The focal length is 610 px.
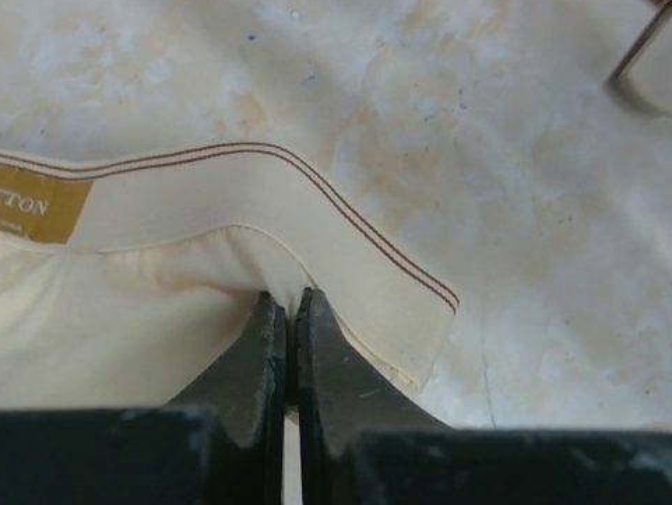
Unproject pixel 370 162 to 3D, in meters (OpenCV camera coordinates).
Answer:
(0.016, -0.042, 0.285)

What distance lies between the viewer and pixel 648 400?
11.51 inches

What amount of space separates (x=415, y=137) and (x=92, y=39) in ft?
0.518

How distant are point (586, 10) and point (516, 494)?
360 millimetres

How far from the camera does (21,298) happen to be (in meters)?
0.207

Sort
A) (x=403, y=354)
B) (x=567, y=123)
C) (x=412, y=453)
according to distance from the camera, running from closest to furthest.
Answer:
(x=412, y=453) → (x=403, y=354) → (x=567, y=123)

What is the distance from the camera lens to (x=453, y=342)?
27.5cm

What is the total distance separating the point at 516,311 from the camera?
0.939ft

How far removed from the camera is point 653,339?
0.300 m

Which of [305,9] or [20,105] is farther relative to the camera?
[305,9]

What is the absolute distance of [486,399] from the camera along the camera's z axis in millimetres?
273

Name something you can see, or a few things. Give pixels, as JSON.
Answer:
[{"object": "gold COTTON label", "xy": [2, 197]}]

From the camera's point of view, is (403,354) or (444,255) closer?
(403,354)

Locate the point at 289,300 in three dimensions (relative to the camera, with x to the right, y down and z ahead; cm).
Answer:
(-1.1, 1.1, 14.6)

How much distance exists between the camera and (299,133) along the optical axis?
11.01 inches

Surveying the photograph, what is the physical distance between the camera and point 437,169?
0.292m

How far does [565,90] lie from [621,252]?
88mm

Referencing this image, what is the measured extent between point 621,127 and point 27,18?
29.9 cm
